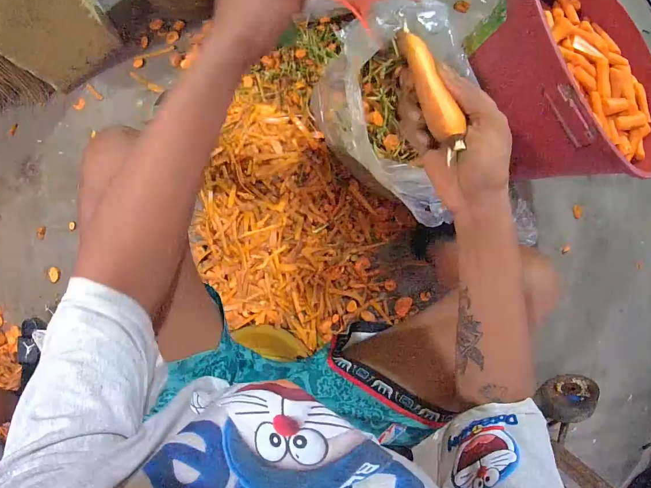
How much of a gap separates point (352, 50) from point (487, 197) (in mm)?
406

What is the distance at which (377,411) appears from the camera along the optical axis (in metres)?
0.410

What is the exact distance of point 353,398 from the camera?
431mm

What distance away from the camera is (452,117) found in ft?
0.804

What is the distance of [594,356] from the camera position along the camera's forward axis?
111.4 cm

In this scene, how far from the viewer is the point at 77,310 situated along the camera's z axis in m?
0.212

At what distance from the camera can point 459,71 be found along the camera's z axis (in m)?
0.511

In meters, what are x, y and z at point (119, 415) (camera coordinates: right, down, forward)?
(-0.129, 0.108, 0.177)

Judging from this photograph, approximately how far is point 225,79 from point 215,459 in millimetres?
276

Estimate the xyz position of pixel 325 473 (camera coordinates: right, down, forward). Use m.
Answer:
(0.004, 0.181, 0.238)

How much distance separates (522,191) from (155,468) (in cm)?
114.3

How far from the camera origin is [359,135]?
552mm

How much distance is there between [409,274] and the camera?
0.909 m

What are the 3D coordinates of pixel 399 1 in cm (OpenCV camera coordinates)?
(13.6, -41.7, 49.3)

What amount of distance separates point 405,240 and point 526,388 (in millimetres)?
616

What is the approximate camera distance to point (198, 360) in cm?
38.5
